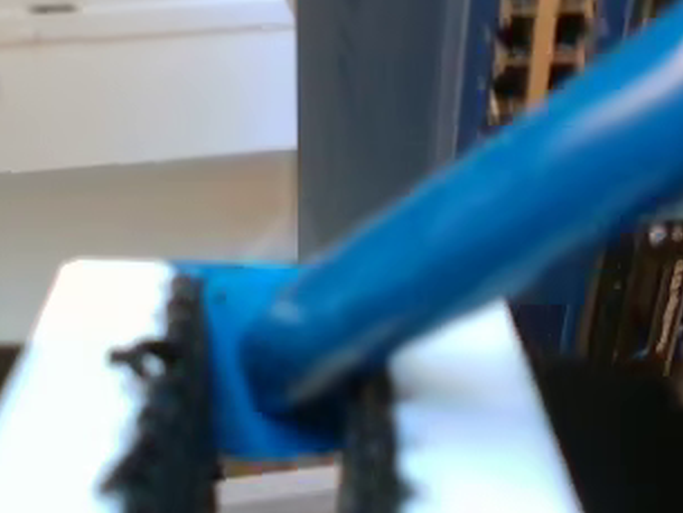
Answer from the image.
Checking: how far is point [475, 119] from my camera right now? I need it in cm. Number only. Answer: 35.7
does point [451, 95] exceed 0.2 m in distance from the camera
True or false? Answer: true
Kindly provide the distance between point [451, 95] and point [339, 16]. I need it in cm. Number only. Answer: 14.3
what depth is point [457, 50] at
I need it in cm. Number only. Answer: 34.8
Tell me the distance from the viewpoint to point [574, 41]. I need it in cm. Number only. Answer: 34.9
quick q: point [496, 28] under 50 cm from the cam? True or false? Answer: true
